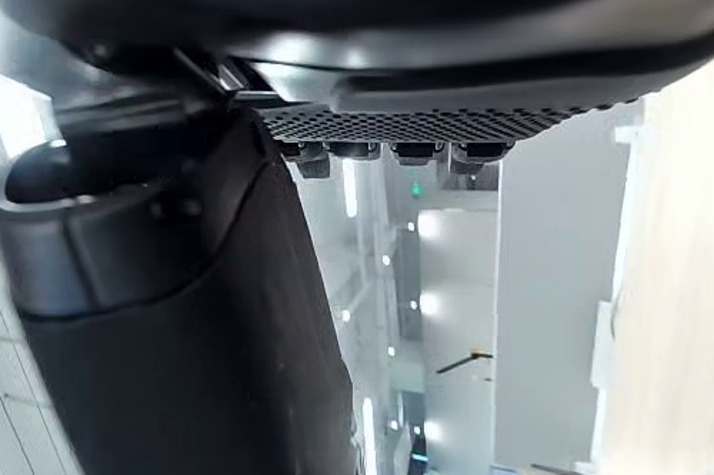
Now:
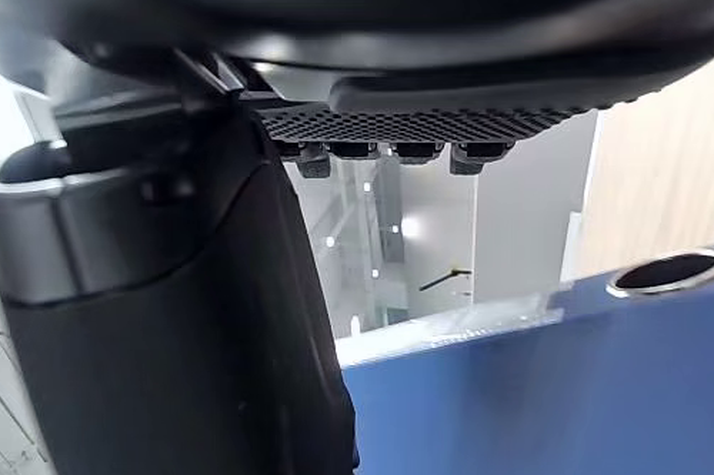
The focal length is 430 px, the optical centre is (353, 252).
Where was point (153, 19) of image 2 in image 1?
on the gripper
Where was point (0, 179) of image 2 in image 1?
on the gripper
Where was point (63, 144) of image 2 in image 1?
on the gripper
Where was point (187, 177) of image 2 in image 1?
on the gripper
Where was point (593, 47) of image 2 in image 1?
on the gripper
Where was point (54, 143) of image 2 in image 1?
on the gripper
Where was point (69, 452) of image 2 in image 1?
on the gripper
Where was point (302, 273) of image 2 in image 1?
on the gripper
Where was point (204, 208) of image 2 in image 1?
on the gripper
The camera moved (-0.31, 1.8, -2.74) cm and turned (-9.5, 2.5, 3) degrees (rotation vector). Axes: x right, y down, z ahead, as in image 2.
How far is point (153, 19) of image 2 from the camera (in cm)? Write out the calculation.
Same point in image 1: it moves with the camera, so can't triangulate
Estimated depth ≈ 4.3 cm
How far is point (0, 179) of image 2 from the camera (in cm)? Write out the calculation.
Same point in image 1: it moves with the camera, so can't triangulate
Estimated depth ≈ 4.5 cm
